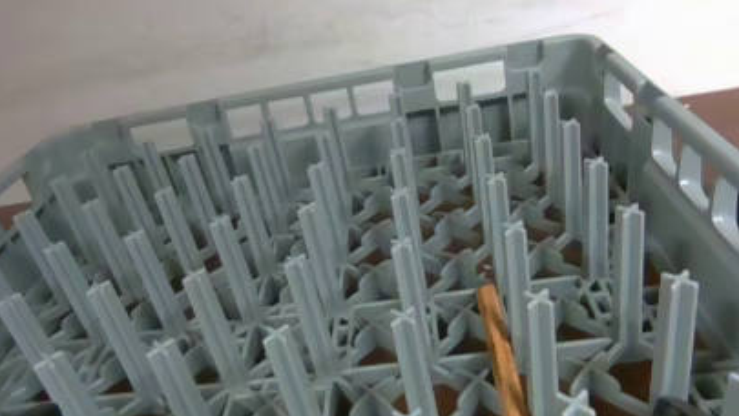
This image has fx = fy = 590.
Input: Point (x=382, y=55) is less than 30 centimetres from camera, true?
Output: No
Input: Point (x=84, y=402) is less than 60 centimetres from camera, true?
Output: Yes
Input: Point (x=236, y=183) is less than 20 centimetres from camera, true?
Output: No
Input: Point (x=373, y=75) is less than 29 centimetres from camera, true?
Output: No
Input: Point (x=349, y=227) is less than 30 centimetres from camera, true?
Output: No
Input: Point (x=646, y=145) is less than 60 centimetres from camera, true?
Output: Yes
